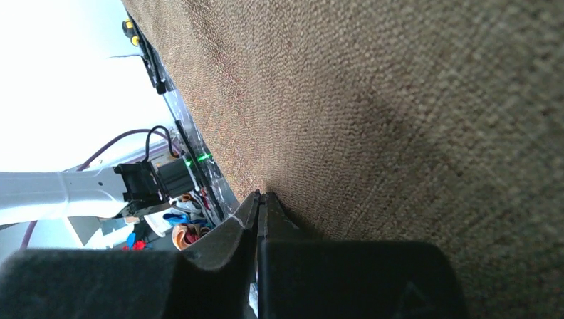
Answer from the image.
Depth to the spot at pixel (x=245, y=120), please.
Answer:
Approximately 140 mm.
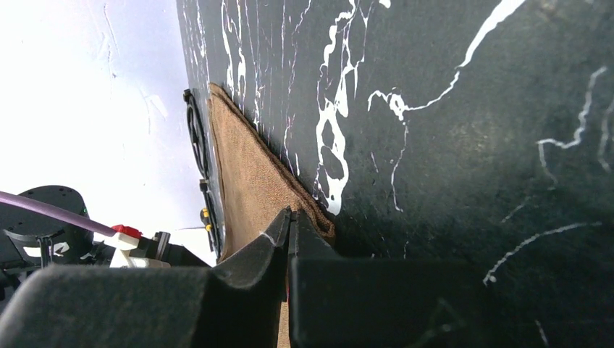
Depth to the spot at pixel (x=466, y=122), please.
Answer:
Approximately 61 mm.
